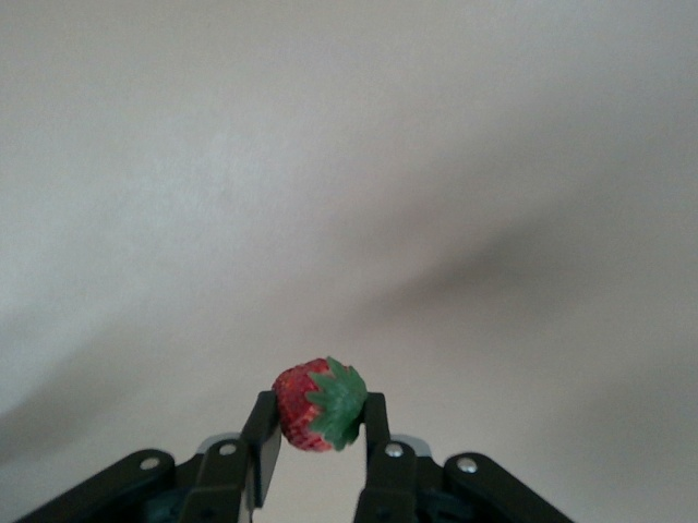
Measured from the camera, the surface at (x=328, y=382) is 14.9 cm away.
Measured from the camera, the surface at (x=143, y=76) is 29.2 cm away.
Measured from the camera, the surface at (x=180, y=360) is 33.2 cm away.
Measured from the camera, the surface at (x=139, y=282) is 32.0 cm away.
Measured from the camera, the surface at (x=28, y=284) is 32.1 cm away.
Measured from the camera, the surface at (x=401, y=343) is 32.9 cm away.
